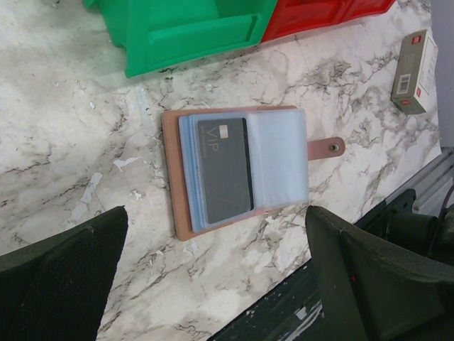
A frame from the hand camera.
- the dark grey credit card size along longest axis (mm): 85
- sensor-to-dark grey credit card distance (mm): 267
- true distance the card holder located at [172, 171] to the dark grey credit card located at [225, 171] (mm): 50
